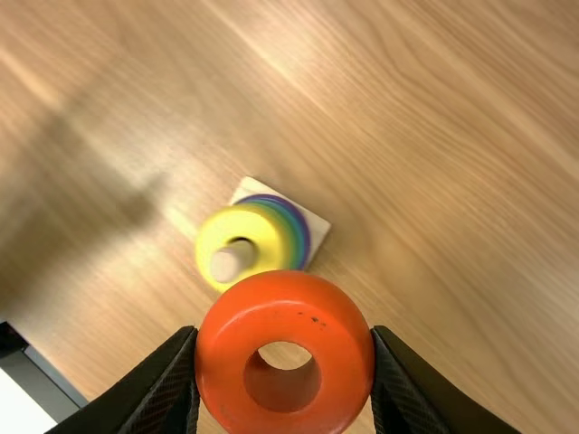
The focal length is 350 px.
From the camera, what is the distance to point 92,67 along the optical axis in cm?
32.2

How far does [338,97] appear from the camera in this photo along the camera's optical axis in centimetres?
31.6

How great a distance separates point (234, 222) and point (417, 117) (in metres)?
0.217

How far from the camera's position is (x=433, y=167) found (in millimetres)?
314

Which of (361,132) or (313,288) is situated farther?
(361,132)

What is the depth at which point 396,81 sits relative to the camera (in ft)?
1.031

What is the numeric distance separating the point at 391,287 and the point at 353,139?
0.137 metres

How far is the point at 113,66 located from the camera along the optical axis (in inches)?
12.66

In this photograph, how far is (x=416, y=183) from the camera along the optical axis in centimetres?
31.5

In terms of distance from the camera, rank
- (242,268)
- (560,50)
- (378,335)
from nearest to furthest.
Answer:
(378,335)
(242,268)
(560,50)

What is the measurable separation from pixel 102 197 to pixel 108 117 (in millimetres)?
75

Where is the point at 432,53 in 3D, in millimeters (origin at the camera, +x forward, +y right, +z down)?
(313, 134, -149)

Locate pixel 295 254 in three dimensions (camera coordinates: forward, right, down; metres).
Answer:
(0.215, 0.007, 0.022)

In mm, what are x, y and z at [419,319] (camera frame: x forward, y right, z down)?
(315, 122, 91)

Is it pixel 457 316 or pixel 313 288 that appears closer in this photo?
pixel 313 288

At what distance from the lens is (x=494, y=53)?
12.25 inches

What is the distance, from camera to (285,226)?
201 mm

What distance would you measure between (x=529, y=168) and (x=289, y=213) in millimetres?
230

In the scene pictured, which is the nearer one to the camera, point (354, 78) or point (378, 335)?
point (378, 335)

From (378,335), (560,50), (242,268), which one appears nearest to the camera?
(378,335)

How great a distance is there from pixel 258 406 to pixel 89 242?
0.296 metres

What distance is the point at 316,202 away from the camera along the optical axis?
31.7 cm

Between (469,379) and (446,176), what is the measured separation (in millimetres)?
185
